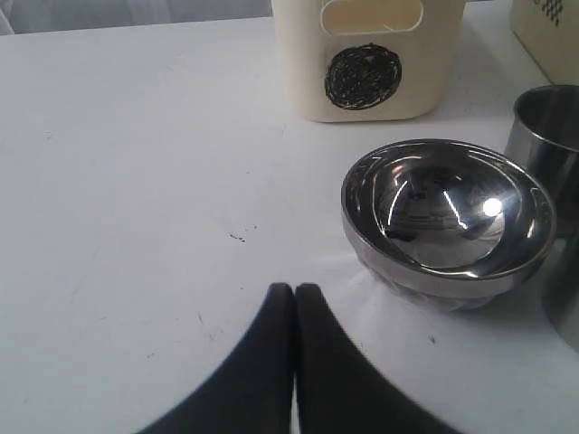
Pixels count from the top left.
Which one is closer to the lens, the surface at <451, 394> or the surface at <68, 119>, in this image? surface at <451, 394>
Which one is closer to the lens, the surface at <270, 254> or the surface at <31, 401>, in this image? surface at <31, 401>
What's the z-distance of the surface at <450, 245> from the camera in centimetres? Digits only. 27.3
Say the depth of the surface at <354, 181>. Use centimetres. Digits only. 27.3
